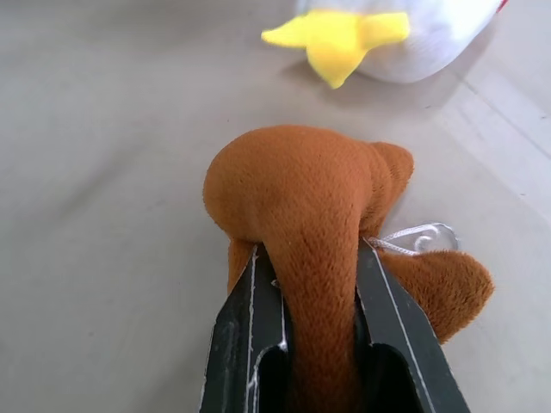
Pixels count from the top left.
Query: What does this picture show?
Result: A dark two-fingered gripper is around a fuzzy orange-brown plush toy on a pale surface, with a white and yellow toy-like object nearby.
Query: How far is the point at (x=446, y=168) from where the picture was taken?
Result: 15.0 cm, roughly.
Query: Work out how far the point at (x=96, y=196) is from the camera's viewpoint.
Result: Around 11.7 cm.
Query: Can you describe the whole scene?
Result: The view looks down at a plain, light grey surface, with a soft orange-brown plush item between two dark gripper fingers. A small clear or silvery piece sticks out beside the plush. At the top edge, a rounded white object with a bright yellow part is only partly in view.
